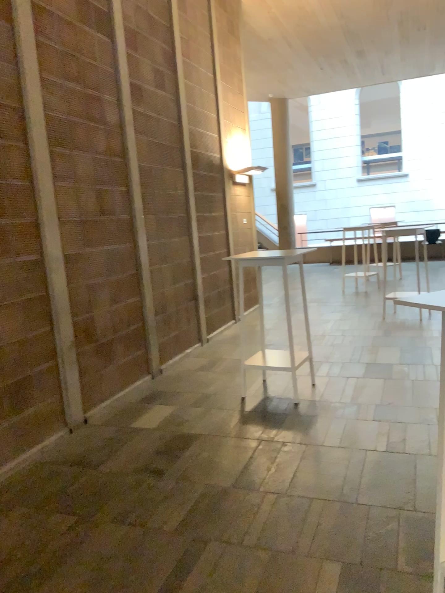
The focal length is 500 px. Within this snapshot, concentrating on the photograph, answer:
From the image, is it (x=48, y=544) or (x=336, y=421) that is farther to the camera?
(x=336, y=421)

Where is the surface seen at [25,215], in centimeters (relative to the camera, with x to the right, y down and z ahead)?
(-132, -53, 330)

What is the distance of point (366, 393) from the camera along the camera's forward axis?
3959 millimetres

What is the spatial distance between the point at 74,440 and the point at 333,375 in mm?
2258

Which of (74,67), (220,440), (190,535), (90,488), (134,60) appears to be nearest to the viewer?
(190,535)

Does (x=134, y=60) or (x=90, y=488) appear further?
(x=134, y=60)

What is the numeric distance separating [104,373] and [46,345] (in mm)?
782

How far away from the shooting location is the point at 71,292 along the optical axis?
374 cm

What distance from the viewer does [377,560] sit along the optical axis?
2.08 m

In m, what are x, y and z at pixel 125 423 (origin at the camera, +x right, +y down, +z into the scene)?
(-0.74, 0.98, 3.74)

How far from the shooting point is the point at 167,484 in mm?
2824

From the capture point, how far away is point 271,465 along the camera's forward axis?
9.65ft

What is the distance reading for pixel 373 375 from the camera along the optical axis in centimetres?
437

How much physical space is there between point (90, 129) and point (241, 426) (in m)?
2.63

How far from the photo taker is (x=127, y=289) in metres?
4.54

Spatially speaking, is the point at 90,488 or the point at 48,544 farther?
the point at 90,488

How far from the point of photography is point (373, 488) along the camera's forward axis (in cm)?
262

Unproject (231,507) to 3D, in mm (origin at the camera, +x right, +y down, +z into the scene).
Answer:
(43, 1095, 2549)

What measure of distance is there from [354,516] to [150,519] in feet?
3.32

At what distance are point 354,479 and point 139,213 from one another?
308cm

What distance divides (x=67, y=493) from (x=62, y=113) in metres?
2.65

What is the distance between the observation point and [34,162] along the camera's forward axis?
3.36 metres

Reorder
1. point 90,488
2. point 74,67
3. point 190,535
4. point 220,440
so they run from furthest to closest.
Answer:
point 74,67 → point 220,440 → point 90,488 → point 190,535
